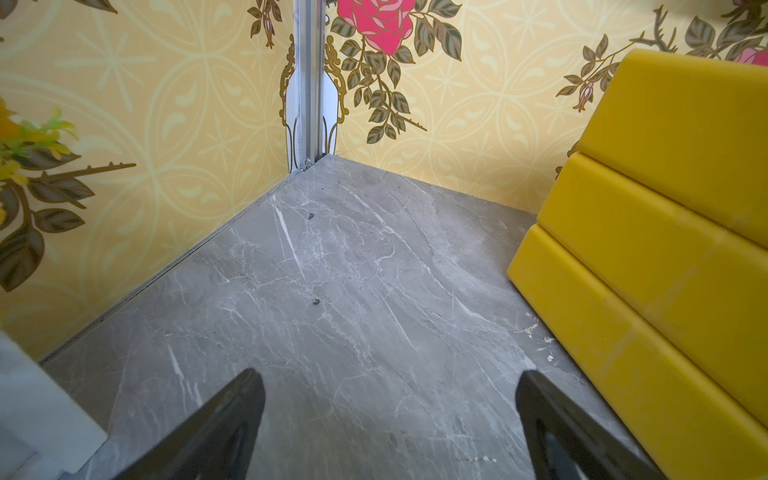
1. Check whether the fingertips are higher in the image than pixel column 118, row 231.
No
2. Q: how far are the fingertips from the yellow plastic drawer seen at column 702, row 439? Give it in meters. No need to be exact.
Approx. 0.24 metres
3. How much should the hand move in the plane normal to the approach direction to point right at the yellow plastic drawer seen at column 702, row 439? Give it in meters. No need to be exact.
0.21 metres right, 0.10 metres down
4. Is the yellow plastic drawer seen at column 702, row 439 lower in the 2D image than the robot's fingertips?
Yes
